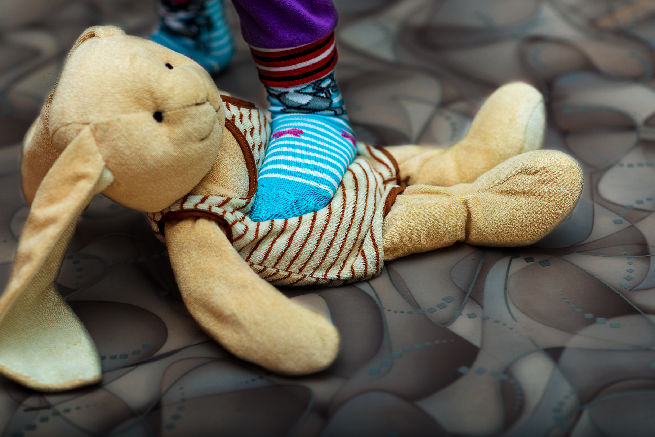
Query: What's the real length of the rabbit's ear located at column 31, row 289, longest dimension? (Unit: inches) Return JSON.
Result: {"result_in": 6.1}
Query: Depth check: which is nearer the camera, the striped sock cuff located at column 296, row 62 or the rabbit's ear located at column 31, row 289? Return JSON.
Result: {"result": "rabbit's ear"}
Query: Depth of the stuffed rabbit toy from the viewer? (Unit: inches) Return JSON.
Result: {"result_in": 22.3}
